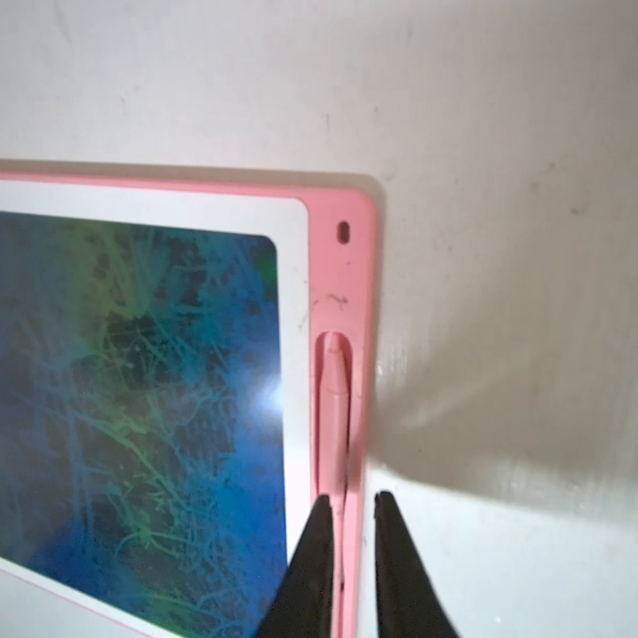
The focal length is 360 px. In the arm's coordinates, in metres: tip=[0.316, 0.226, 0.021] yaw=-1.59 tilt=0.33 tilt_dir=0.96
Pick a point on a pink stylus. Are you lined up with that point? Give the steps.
Pink stylus: pixel (334, 399)
Where the gripper would land: (357, 487)
Gap right in the picture ≈ -0.007 m
Gap up in the picture ≈ 0.027 m
Picture right, in the arm's axes = (cos(yaw), sin(yaw)) = (cos(-1.59), sin(-1.59)) = (-0.019, -1.000)
Picture up, in the arm's axes = (-sin(yaw), cos(yaw)) = (1.000, -0.019)
Move = gap right × picture right + gap up × picture up = -0.007 × (-0.019, -1.000) + 0.027 × (1.000, -0.019) = (0.027, 0.006) m
Goal = tip + move = (0.316, 0.226) + (0.027, 0.006) = (0.343, 0.232) m
Length of the move = √(0.027² + 0.006²) = 0.028 m
Lined up (within 0.02 m)? 0.028 ≥ 0.02, so no
